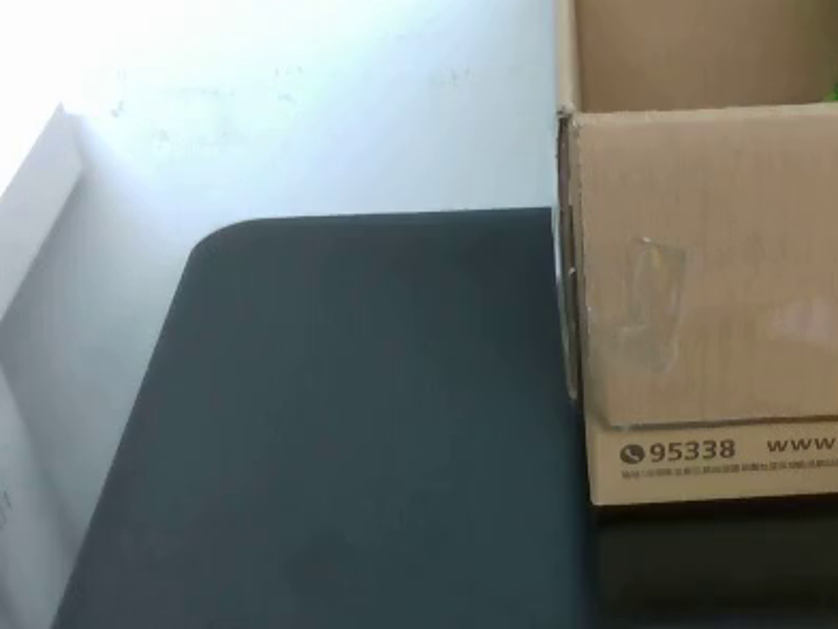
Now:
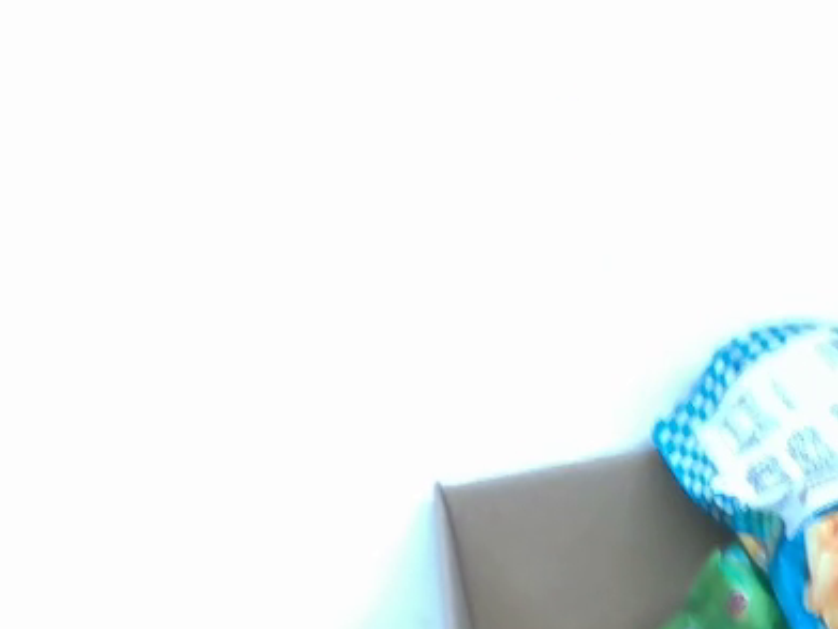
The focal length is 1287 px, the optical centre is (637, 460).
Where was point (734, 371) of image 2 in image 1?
out of view
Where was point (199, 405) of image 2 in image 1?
out of view
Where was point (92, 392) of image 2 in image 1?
out of view
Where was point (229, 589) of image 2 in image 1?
out of view
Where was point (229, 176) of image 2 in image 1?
out of view
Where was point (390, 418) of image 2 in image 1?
out of view
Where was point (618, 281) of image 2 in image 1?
out of view
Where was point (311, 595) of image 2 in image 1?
[398, 8]
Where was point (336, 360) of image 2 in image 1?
out of view
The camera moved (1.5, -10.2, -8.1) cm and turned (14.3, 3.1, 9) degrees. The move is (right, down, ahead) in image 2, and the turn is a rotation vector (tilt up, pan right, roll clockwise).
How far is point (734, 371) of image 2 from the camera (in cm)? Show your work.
Same point in image 1: out of view, so can't triangulate
Estimated depth ≈ 63.7 cm
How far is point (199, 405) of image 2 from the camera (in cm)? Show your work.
Same point in image 1: out of view, so can't triangulate
Estimated depth ≈ 61.2 cm
